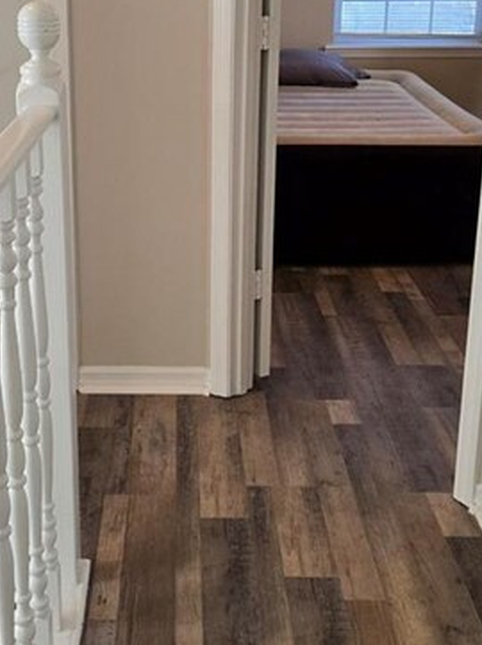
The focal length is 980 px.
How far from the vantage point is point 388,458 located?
9.20 feet

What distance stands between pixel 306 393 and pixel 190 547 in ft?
2.87

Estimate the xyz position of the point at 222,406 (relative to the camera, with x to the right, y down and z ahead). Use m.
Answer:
(-0.06, 0.26, 3.06)

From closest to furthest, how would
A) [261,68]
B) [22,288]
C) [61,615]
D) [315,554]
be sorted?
[22,288] < [61,615] < [315,554] < [261,68]

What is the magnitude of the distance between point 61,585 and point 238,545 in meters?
0.53

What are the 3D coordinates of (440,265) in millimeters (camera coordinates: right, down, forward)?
(842, -249, 4242)

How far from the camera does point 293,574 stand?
7.61 feet

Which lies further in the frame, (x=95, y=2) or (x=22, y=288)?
(x=95, y=2)

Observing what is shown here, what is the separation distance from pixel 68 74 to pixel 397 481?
1.47 meters

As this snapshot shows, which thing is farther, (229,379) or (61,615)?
(229,379)

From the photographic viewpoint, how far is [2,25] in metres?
5.94

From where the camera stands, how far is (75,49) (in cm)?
276

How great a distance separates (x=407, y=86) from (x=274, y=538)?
13.1 ft

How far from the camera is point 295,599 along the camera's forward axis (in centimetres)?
224

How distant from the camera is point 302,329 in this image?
3591 millimetres

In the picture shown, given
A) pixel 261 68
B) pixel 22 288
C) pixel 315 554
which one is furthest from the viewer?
pixel 261 68

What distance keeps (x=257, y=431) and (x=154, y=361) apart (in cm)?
44

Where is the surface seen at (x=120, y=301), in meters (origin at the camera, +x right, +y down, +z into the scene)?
(-0.38, -0.07, 3.06)

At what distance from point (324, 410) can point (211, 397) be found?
0.35 m

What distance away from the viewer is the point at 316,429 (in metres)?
2.94

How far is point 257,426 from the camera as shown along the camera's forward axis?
295cm

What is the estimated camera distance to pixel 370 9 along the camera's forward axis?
6.63 m
